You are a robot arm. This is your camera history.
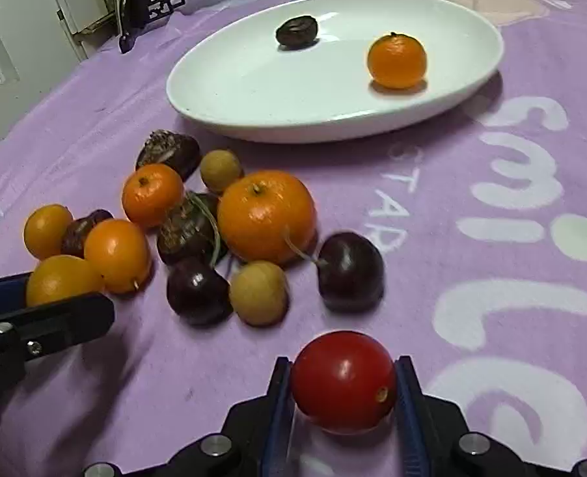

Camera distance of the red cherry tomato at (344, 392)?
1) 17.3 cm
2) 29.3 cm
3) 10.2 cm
3)
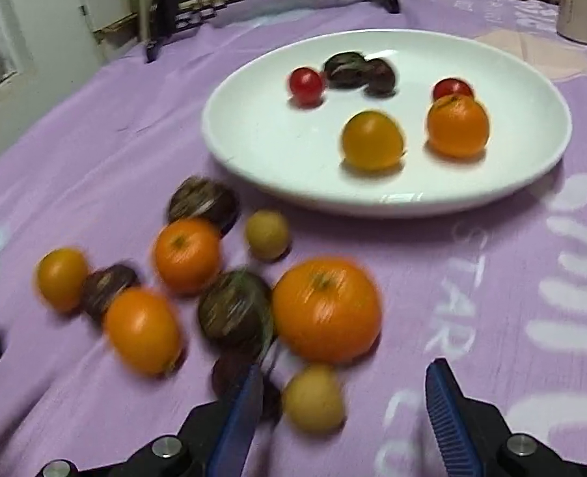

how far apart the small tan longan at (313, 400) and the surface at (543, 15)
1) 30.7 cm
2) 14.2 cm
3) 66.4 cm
3)
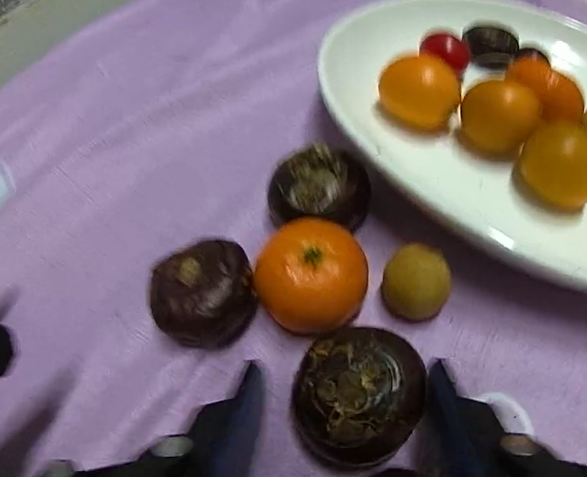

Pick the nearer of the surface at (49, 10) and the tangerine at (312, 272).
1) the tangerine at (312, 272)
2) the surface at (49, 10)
1)
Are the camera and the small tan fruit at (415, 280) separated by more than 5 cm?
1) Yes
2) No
1)
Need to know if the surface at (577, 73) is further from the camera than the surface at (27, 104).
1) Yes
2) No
2)
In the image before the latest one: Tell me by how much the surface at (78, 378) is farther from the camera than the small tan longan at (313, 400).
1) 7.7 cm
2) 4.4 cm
2)
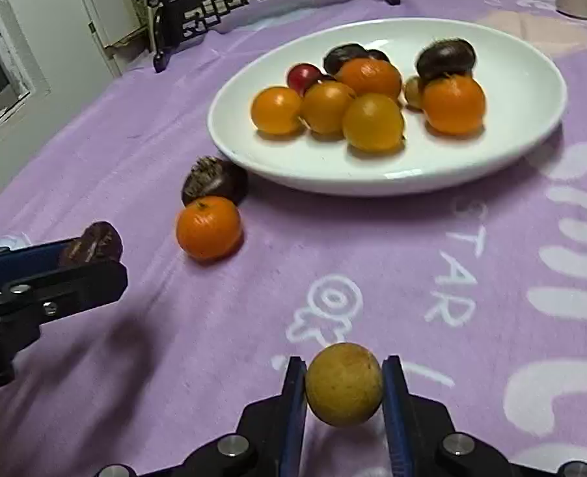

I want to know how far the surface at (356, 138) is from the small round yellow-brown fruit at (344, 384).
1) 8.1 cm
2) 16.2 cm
2)
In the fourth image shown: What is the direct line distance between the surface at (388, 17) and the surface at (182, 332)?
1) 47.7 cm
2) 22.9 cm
1)
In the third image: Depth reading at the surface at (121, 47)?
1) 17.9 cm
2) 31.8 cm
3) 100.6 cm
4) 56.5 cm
2)
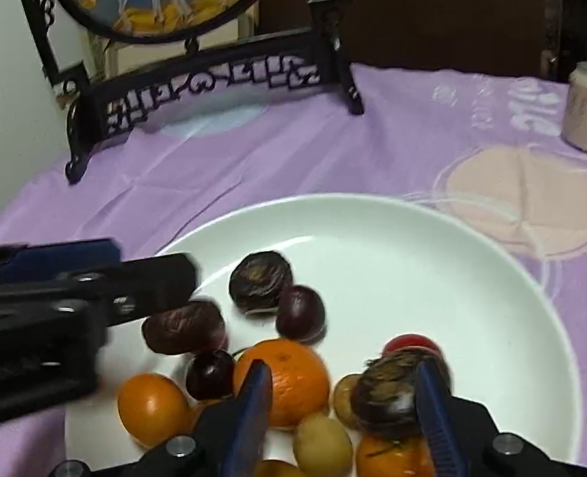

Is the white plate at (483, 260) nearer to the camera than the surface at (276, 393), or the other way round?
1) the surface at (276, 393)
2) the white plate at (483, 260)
1)
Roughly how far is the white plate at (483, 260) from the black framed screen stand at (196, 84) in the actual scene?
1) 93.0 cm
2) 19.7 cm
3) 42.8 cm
3)
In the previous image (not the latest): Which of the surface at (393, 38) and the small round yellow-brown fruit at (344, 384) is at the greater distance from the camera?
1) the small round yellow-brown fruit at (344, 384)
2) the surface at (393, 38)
2)
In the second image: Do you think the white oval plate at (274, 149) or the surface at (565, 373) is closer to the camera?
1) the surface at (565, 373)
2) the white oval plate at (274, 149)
1)
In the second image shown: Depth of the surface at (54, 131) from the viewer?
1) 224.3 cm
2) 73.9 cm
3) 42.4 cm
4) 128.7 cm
3)
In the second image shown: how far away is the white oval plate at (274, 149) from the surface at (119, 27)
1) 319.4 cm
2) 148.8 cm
2)
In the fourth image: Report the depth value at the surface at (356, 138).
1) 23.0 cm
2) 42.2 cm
1)
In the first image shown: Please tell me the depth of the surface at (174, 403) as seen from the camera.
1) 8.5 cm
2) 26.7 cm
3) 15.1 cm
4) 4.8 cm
3)
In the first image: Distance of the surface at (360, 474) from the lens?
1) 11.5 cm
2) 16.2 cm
1)
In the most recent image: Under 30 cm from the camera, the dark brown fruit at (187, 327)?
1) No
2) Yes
2)
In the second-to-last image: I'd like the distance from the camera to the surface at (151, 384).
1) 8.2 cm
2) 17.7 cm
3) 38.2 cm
2)
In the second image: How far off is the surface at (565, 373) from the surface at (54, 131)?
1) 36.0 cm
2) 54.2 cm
2)
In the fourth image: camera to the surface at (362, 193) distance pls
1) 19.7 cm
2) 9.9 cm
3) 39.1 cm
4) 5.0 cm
1)
